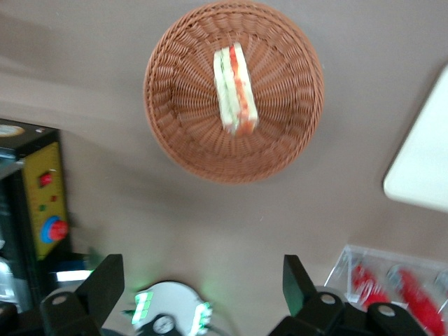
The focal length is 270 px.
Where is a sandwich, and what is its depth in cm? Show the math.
Position in the image: (234, 87)
Opposite edges: (217, 93), (250, 86)
Apparent size = sqrt((250 - 217)^2 + (93 - 86)^2) = 34 px
Actual size ≈ 5.0 cm
Distance = focal length * actual size / apparent size = 270 * 5.0 / 34 = 39.7 cm
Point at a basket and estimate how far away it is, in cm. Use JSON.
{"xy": [174, 118], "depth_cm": 50.0}
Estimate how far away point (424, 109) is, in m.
0.471
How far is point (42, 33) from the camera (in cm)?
46.9
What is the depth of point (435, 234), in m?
0.586
